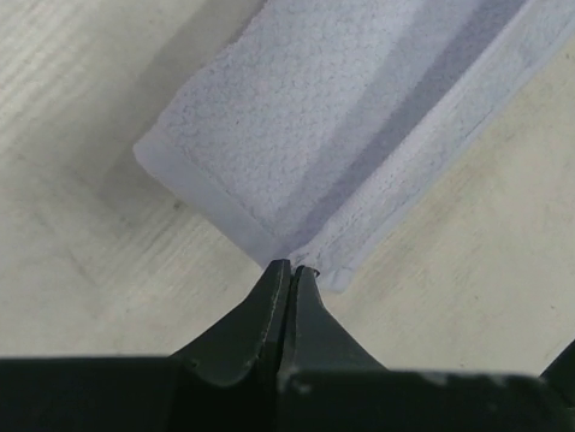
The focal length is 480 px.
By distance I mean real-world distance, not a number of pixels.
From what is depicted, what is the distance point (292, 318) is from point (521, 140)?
20.2 cm

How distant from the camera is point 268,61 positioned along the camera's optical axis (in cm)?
18.1

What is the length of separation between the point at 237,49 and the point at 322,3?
37mm

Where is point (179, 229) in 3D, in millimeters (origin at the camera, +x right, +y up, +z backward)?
(-46, -6, -205)

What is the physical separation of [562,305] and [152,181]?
0.877 ft

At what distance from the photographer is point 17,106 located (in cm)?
17.1

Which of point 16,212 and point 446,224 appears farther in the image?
point 446,224

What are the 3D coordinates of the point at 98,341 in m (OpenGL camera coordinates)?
(-0.083, -0.055, -0.209)

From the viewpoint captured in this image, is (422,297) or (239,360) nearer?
(239,360)

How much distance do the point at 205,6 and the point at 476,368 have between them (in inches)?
10.17

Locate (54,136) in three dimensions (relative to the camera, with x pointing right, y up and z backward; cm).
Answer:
(-8.6, 2.9, -17.8)

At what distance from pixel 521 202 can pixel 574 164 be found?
0.040 m

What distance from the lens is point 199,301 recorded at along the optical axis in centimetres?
21.8

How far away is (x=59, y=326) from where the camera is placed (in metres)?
0.202

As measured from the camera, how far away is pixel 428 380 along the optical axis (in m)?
0.032

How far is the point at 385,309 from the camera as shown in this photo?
25.4 cm

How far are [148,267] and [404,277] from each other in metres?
0.131

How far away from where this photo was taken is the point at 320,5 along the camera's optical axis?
0.181m

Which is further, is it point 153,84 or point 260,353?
point 153,84

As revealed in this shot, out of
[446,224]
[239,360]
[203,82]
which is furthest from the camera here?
[446,224]

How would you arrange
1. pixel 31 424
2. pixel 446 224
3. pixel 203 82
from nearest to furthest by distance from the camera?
pixel 31 424 < pixel 203 82 < pixel 446 224

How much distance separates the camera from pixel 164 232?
20.3 centimetres

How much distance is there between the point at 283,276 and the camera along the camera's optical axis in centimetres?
12.9
